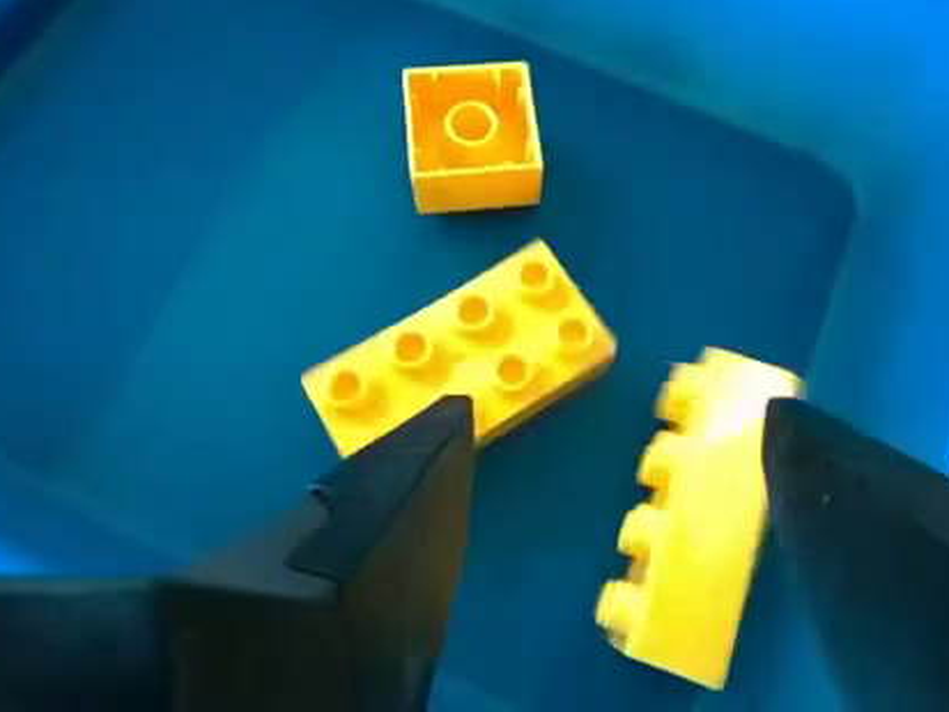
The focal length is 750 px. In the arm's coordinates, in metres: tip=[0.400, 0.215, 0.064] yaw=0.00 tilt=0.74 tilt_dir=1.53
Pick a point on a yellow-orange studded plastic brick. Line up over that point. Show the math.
Yellow-orange studded plastic brick: at (667, 612)
Where the gripper would land: (596, 504)
Offset right in the image ≈ 0.011 m
Offset up in the image ≈ -0.024 m
Image right, in the arm's axes = (cos(yaw), sin(yaw)) = (cos(0.00), sin(0.00)) = (1.000, 0.000)
Image up, in the arm's axes = (-sin(yaw), cos(yaw)) = (0.000, 1.000)
Move = offset right × image right + offset up × image up = 0.011 × (1.000, 0.000) + (-0.024) × (0.000, 1.000) = (0.011, -0.024) m
New position = tip + move = (0.400, 0.215) + (0.011, -0.024) = (0.411, 0.191) m
Distance to move = √(0.011² + (-0.024)²) = 0.026 m
Already lined up (within 0.02 m)? 0.026 ≥ 0.02, so no
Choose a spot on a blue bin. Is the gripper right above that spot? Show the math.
Blue bin: at (127, 230)
Where the gripper would land: (596, 504)
Offset right in the image ≈ -0.123 m
Offset up in the image ≈ 0.069 m
Image right, in the arm's axes = (cos(yaw), sin(yaw)) = (cos(0.00), sin(0.00)) = (1.000, 0.000)
Image up, in the arm's axes = (-sin(yaw), cos(yaw)) = (0.000, 1.000)
Move = offset right × image right + offset up × image up = -0.123 × (1.000, 0.000) + 0.069 × (0.000, 1.000) = (-0.123, 0.069) m
New position = tip + move = (0.400, 0.215) + (-0.123, 0.069) = (0.277, 0.284) m
Distance to move = √((-0.123)² + 0.069²) = 0.141 m
Lined up (within 0.02 m)? 0.141 ≥ 0.02, so no
